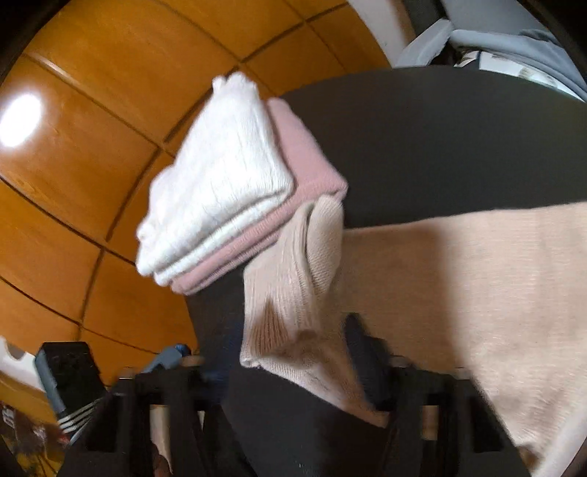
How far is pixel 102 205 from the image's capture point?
1.593ft

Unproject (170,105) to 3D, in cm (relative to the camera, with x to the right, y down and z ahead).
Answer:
(-36.5, -44.6, 47.9)

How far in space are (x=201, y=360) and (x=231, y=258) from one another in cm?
16.1

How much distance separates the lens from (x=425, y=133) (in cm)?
16.1

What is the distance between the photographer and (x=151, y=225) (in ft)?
0.807

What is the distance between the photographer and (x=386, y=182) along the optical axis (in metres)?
0.169

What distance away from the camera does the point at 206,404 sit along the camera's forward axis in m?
0.062

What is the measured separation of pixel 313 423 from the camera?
120 mm

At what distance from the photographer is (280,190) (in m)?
0.184

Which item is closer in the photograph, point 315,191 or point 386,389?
point 386,389

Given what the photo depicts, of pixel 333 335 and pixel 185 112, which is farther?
pixel 185 112

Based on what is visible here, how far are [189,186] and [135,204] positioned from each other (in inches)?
20.55

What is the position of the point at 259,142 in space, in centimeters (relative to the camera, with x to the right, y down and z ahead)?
(-3.2, -10.8, 19.2)

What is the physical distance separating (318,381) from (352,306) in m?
0.055

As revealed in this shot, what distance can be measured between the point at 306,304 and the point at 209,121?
0.752 feet

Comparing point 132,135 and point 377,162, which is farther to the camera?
point 132,135

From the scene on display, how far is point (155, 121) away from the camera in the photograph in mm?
480
